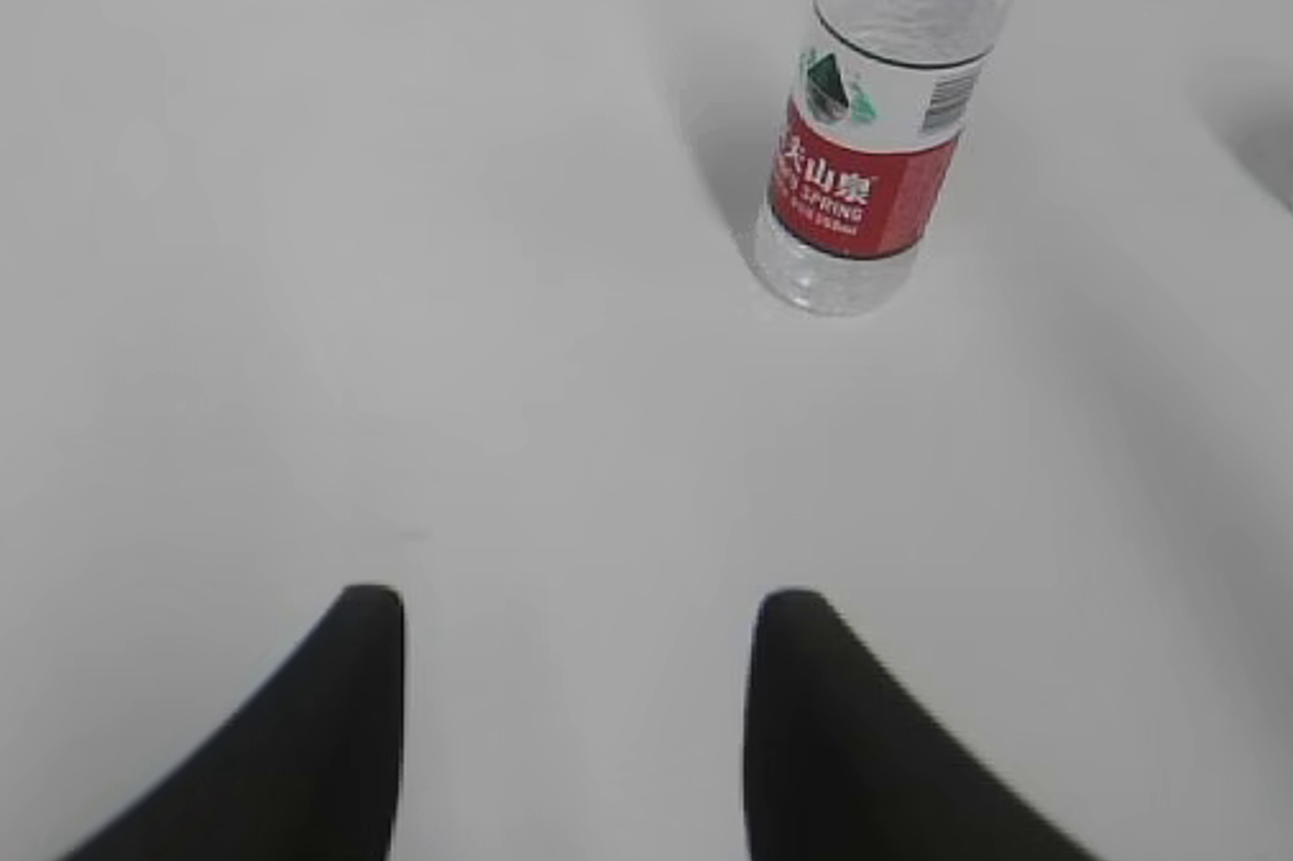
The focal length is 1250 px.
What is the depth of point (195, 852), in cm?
7.5
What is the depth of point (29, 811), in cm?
34.4
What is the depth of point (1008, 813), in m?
0.082
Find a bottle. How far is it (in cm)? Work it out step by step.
Position in the image: (890, 52)
Edges: (812, 2), (993, 47)
Apparent size = √((993 − 812)² + (47 − 2)²) = 187 px
Physical size ≈ 5.8 cm
Distance = focal length × physical size ÷ apparent size = 1250 × 5.8 ÷ 187 = 38.8 cm
